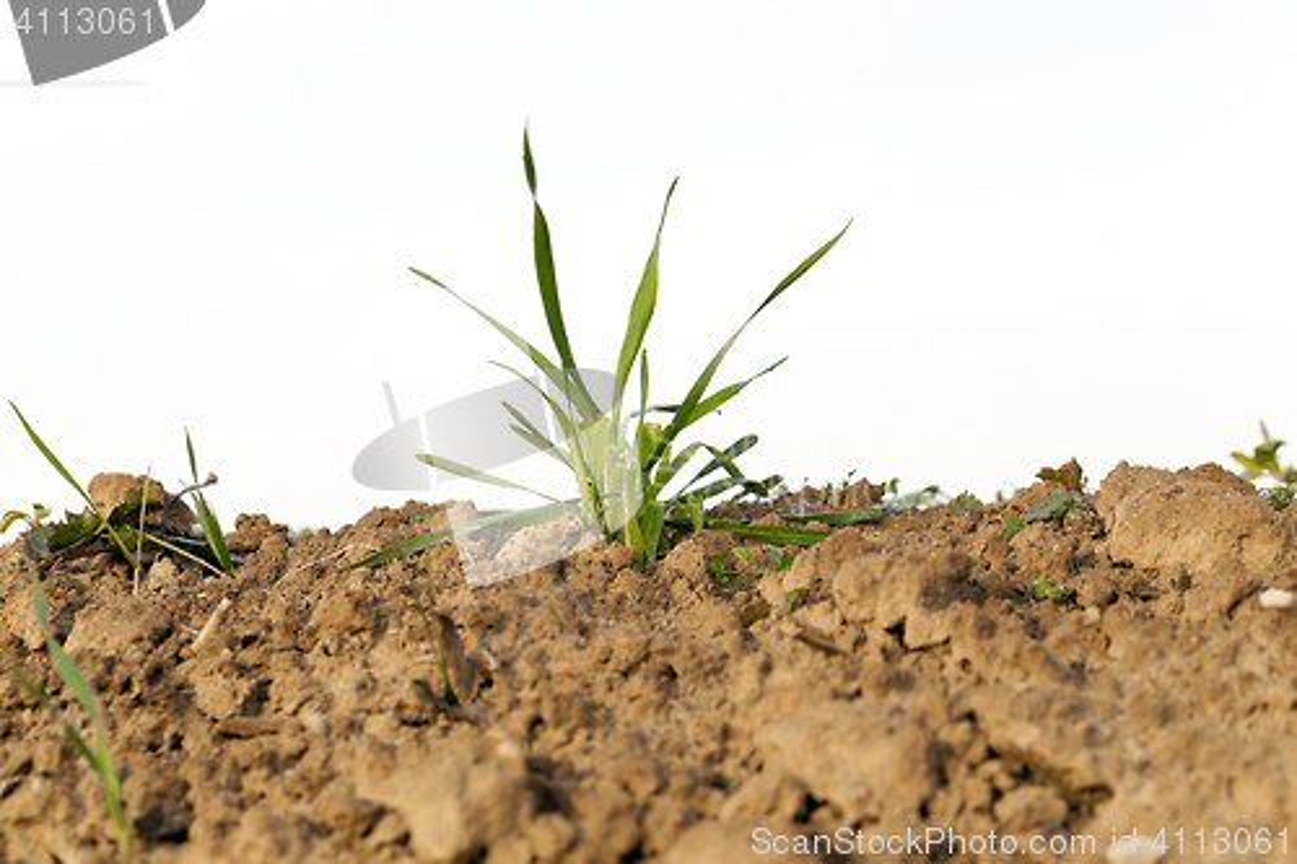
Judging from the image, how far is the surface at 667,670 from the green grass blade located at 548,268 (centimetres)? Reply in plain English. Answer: A straight line from the surface at 667,670 to the green grass blade located at 548,268 would be 14.4 cm long.
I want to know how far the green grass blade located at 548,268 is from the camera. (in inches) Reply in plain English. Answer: The estimated depth of the green grass blade located at 548,268 from the camera is 15.2 in.
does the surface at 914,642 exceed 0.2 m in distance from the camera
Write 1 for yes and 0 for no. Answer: 1
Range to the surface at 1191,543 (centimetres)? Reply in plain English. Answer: From where the picture was taken, the surface at 1191,543 is about 35.2 cm away.
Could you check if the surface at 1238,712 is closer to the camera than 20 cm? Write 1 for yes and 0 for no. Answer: 0
